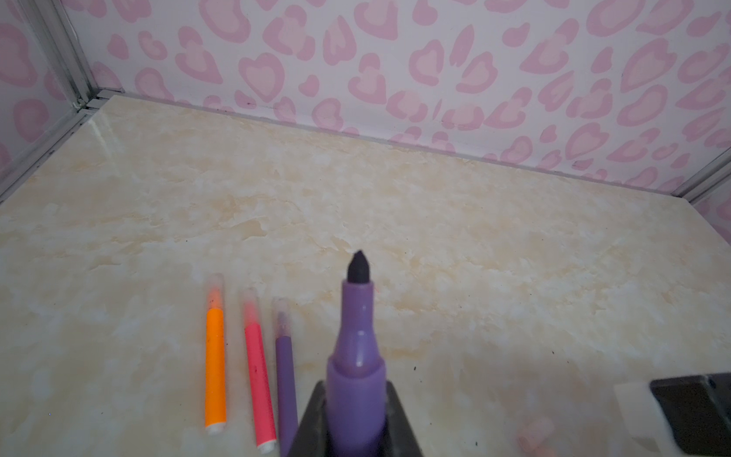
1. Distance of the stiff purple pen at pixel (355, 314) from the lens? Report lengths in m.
0.068 m
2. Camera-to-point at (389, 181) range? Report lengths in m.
0.472 m
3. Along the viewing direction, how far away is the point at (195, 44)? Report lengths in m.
0.445 m
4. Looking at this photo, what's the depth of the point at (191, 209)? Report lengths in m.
0.356 m
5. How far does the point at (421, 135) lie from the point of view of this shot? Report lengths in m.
0.570 m
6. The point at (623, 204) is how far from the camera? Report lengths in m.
0.582 m
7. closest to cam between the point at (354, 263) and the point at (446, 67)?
the point at (354, 263)
